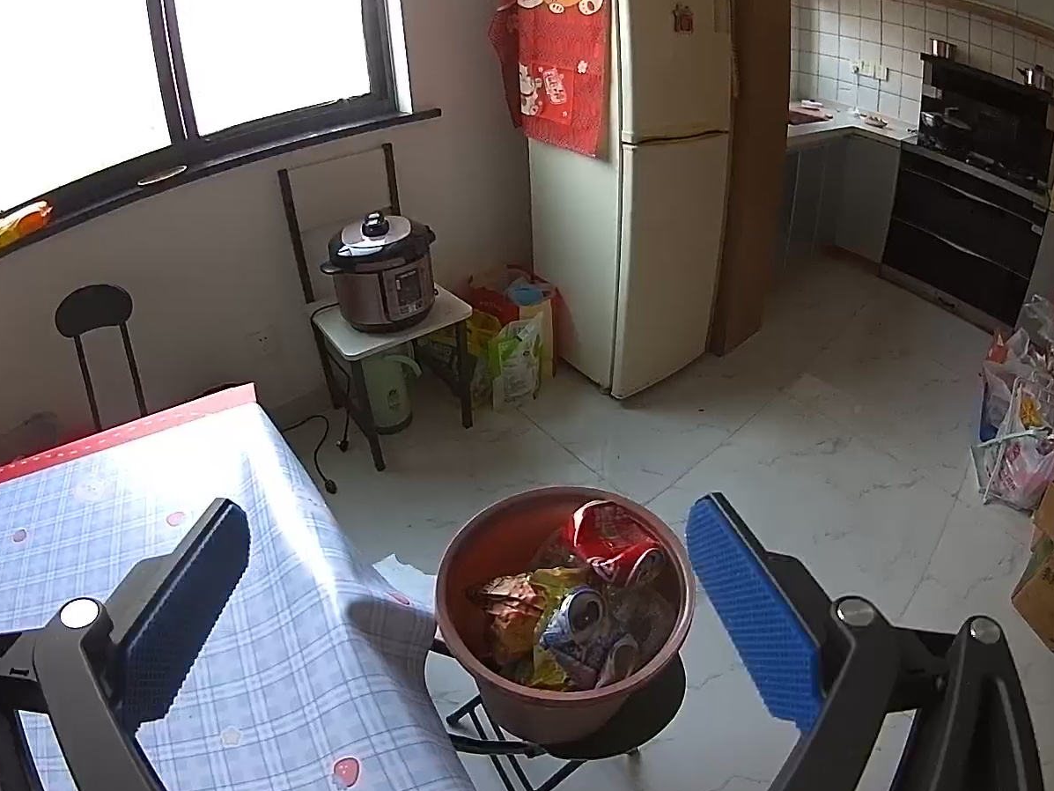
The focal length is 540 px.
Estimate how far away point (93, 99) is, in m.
1.166
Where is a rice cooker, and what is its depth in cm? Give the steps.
Position in the image: (383, 274)
Endpoints: (378, 212), (378, 331)
Size in pixels = 331 - 212 = 119 px
Actual size ≈ 31.3 cm
Distance from the camera = focal length * actual size / size in pixels = 540 * 31.3 / 119 = 142.0 cm
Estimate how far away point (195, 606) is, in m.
0.084
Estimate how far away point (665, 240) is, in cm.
152.0
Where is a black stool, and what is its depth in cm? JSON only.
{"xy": [652, 715], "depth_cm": 56.8}
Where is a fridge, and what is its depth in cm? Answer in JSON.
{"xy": [643, 173], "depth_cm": 135.5}
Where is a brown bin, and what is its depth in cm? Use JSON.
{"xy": [563, 640], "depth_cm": 42.3}
